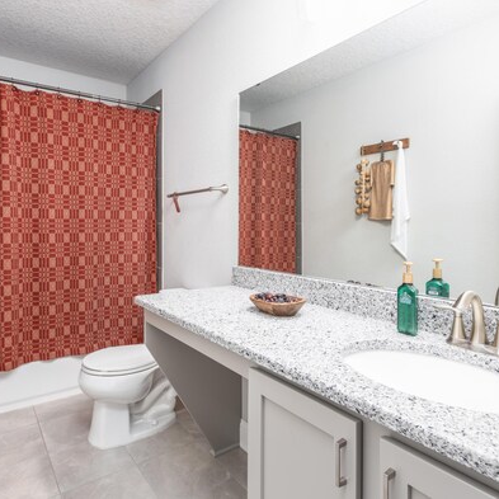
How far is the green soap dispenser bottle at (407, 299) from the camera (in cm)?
104.5
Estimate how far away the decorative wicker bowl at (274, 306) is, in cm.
123.0
